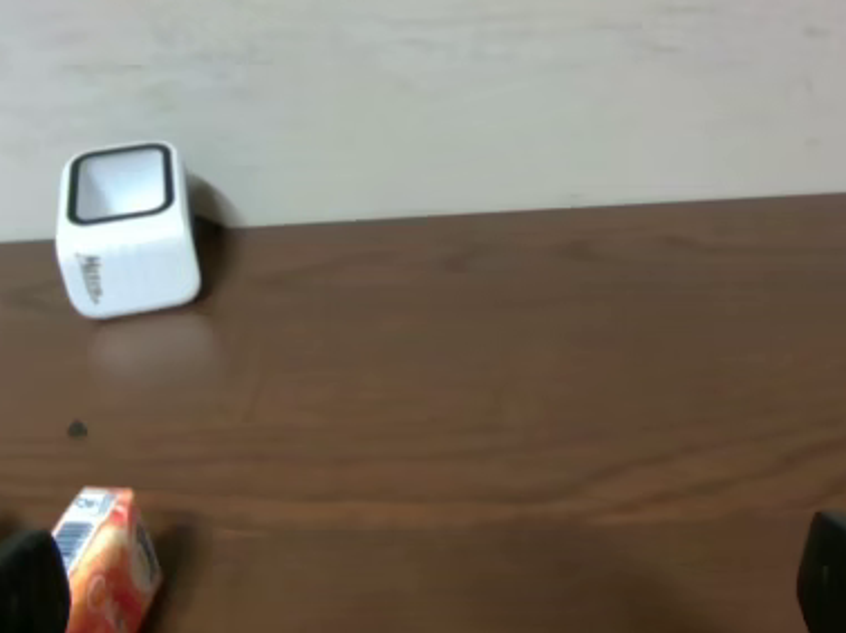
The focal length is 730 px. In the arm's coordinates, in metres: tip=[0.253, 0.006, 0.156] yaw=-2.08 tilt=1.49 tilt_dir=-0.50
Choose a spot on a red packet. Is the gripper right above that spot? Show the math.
Red packet: at (106, 549)
Going straight down, the gripper lands: below the picture
Gap right in the picture: about -0.122 m
Gap up in the picture: about 0.115 m
Picture right, in the arm's axes = (cos(yaw), sin(yaw)) = (cos(-2.08), sin(-2.08)) = (-0.487, -0.873)
Picture up, in the arm's axes = (-sin(yaw), cos(yaw)) = (0.873, -0.487)
Move = gap right * picture right + gap up * picture up = -0.122 * (-0.487, -0.873) + 0.115 * (0.873, -0.487) = (0.160, 0.051) m
Target = tip + move = (0.253, 0.006) + (0.160, 0.051) = (0.413, 0.057) m
Distance to move = sqrt(0.160^2 + 0.051^2) = 0.168 m
Lined up (within 0.02 m)? 0.168 >= 0.02, so no
